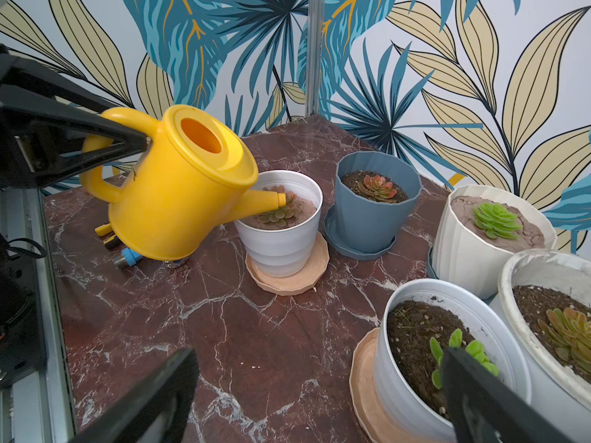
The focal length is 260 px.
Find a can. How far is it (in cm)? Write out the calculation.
Location: (179, 186)
Opposite edges: (108, 215), (232, 131)
Span in the image = √((232 - 108)² + (215 - 131)²) = 150 px
True span ≈ 13.9 cm
Depth = focal length · true span / span in the image = 260 · 13.9 / 150 = 24.1 cm
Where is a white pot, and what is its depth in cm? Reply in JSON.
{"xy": [283, 241], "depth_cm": 32.7}
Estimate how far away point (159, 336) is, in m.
0.338
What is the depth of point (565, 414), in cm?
22.1
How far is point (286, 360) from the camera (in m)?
0.329
